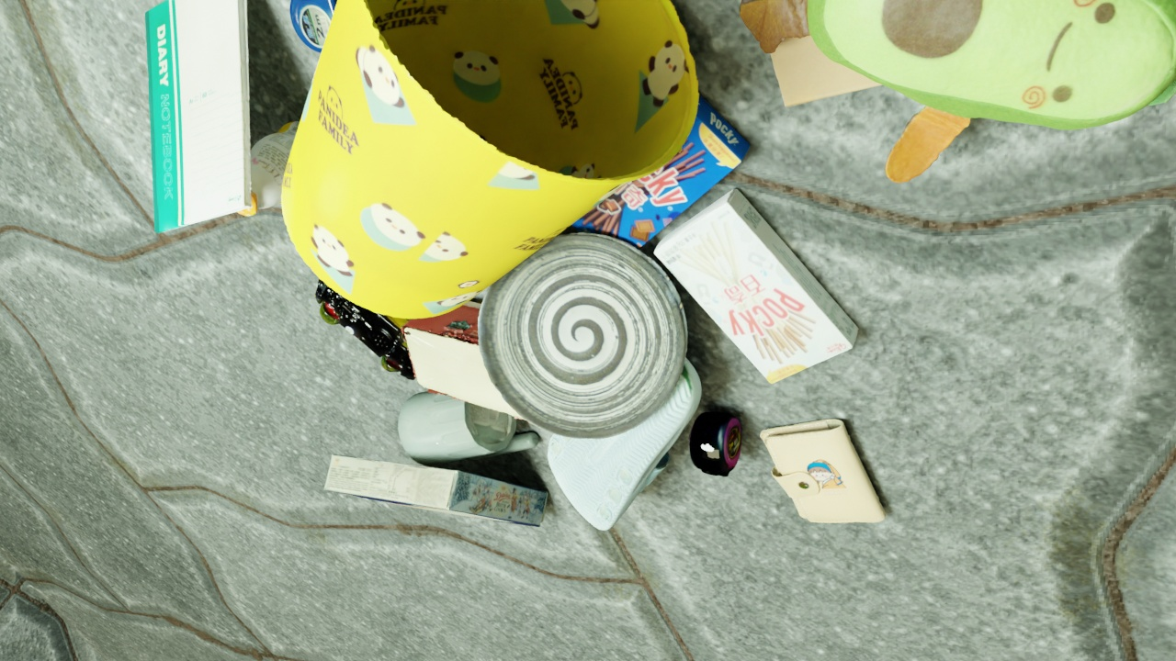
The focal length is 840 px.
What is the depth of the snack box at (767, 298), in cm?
67.9
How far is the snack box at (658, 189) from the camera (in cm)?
65.7
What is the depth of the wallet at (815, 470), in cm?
77.7
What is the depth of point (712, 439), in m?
0.76
